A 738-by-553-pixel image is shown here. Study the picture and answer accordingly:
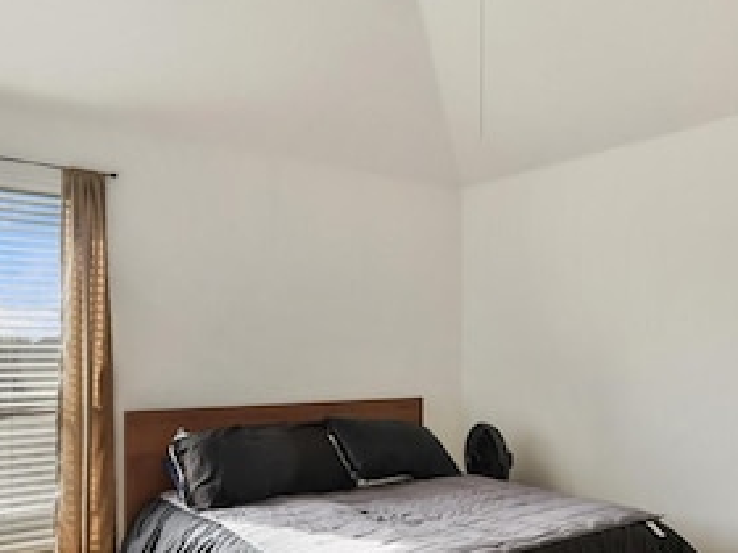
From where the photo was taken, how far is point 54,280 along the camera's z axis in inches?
156

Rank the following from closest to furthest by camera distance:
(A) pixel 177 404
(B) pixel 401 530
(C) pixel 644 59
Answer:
(B) pixel 401 530, (C) pixel 644 59, (A) pixel 177 404

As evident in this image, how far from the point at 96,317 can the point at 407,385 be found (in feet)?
6.12

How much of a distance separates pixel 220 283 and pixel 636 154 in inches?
93.7

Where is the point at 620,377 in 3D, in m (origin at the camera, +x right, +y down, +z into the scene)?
(1.41, 0.56, 3.98)

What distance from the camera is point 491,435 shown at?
4450 mm

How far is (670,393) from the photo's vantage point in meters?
3.68

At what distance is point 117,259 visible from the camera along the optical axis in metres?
4.13

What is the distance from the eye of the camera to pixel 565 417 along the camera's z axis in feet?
14.1

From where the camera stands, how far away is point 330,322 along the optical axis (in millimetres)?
4701

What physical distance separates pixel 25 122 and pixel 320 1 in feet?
4.85

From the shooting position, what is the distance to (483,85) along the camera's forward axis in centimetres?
421

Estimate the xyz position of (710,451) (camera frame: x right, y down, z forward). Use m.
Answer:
(1.71, 0.88, 3.44)

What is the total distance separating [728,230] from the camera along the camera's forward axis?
3.45 metres

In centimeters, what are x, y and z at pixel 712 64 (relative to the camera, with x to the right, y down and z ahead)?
(158, -98, 330)

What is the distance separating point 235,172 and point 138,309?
925 millimetres

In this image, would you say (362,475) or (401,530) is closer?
(401,530)

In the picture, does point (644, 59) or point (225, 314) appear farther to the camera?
point (225, 314)

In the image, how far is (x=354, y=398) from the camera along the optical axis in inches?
186

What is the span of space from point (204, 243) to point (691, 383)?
8.84 ft

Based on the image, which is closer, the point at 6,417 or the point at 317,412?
the point at 6,417

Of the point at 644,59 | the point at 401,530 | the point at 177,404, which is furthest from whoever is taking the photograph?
the point at 177,404

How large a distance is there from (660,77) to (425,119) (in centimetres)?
151
